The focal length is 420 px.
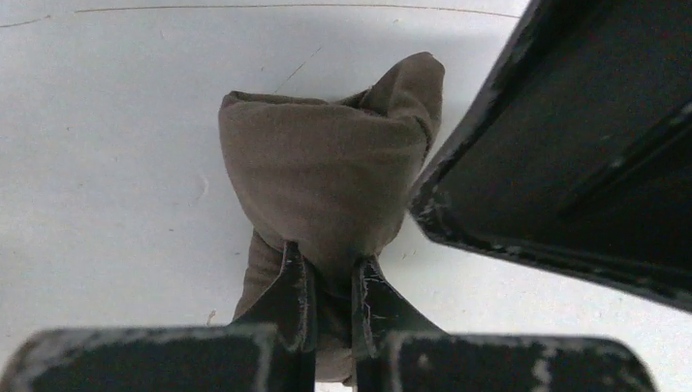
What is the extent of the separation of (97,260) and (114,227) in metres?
0.015

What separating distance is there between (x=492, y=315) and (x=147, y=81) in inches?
6.54

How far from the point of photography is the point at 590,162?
0.058 metres

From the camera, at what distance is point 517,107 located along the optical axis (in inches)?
2.58

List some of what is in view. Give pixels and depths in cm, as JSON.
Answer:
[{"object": "underwear", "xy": [328, 167], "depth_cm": 11.4}]

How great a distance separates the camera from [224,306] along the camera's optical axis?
0.168m

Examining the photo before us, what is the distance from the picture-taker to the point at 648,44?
50mm

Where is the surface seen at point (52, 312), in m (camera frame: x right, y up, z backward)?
(-0.115, -0.046, -0.161)

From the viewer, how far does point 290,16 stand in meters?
0.144

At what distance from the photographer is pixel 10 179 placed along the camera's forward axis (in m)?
0.148

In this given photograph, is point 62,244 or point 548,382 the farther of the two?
point 62,244

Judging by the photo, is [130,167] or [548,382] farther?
[130,167]

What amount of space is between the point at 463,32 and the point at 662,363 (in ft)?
0.600

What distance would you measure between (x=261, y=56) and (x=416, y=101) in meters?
0.060

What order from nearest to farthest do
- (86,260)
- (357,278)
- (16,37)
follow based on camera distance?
(357,278)
(16,37)
(86,260)

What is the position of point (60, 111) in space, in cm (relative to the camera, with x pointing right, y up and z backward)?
(-9.9, 3.0, -14.4)

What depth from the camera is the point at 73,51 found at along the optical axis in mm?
140

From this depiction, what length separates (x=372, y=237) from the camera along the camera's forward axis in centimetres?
11.9
